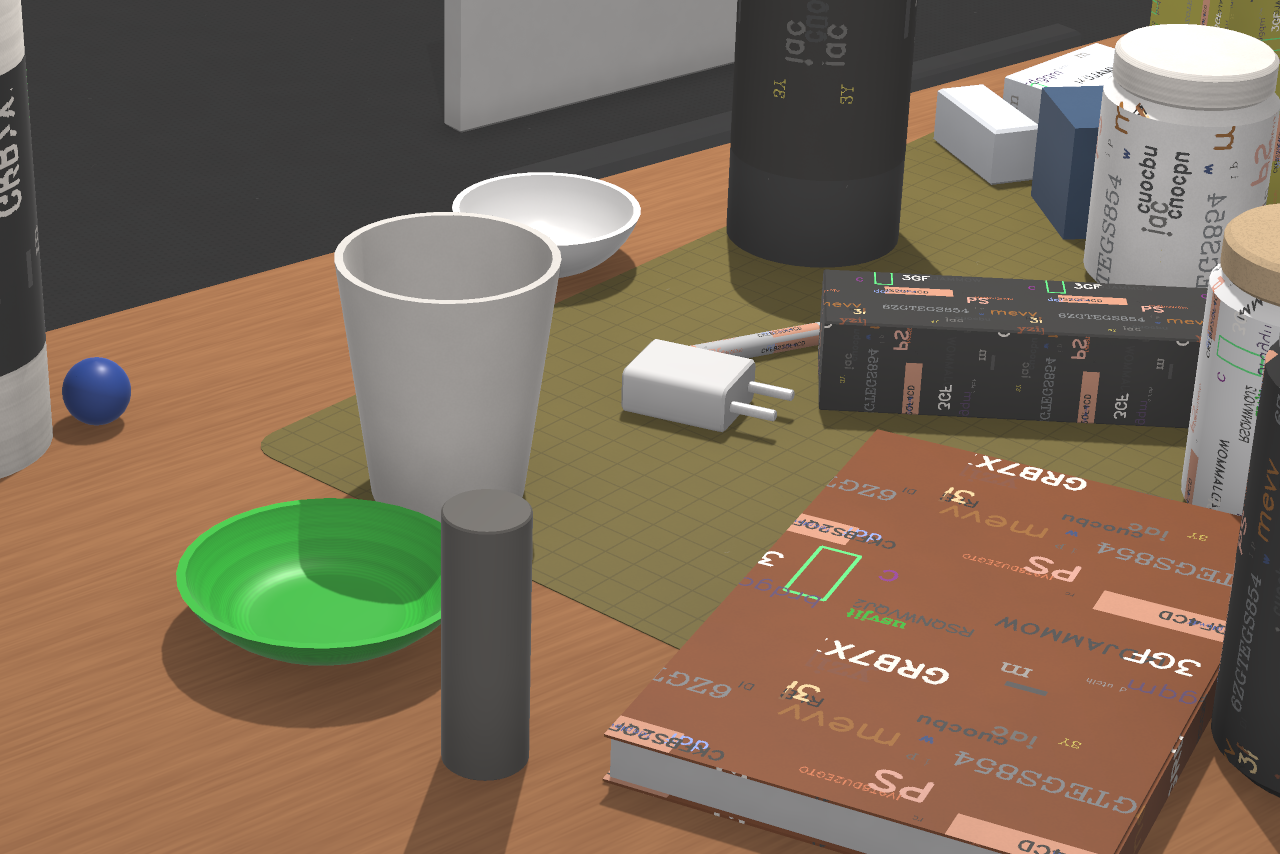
Q1. How far back from the lens is the bowl at (317, 580)? Use inches.
A1. 37.0 inches.

Q2. Which is farther from the spot the photo was taken from, the surface at (288, 34) or the cup at (446, 355)?
A2. The surface at (288, 34).

Q3. between the cylinder at (486, 633) and the surface at (1164, 271) which is further from camera
A3. The surface at (1164, 271).

Q4. Figure out whether the surface at (434, 94) or the surface at (1272, 172) is nearer the camera.
A4. The surface at (1272, 172).

Q5. What's the depth of the surface at (629, 222) in this frame? Use inches.
A5. 45.9 inches.

Q6. Say whether the surface at (1130, 90) is located less than 30 inches from the camera that shot this. Yes or no?
A6. No.

